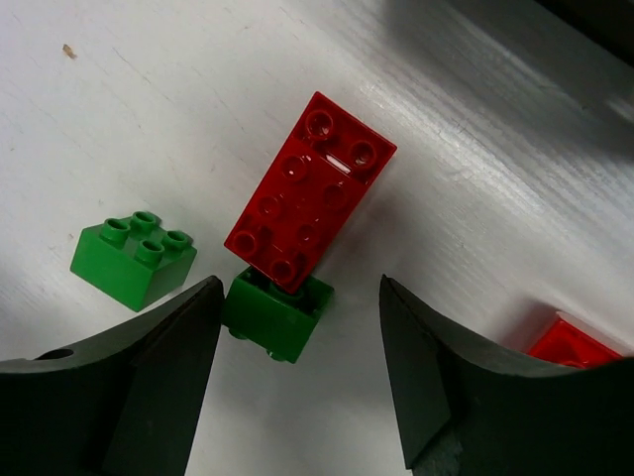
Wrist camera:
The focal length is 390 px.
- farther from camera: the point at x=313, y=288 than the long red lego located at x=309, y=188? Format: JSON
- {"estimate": true}
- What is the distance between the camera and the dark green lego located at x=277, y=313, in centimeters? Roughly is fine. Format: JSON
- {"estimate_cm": 13}
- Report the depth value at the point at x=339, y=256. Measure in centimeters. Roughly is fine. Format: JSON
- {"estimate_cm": 15}
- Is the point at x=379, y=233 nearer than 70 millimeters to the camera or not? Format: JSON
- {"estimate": false}
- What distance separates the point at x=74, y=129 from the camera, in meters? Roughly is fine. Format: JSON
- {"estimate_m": 0.17}
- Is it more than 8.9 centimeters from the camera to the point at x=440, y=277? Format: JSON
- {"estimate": true}
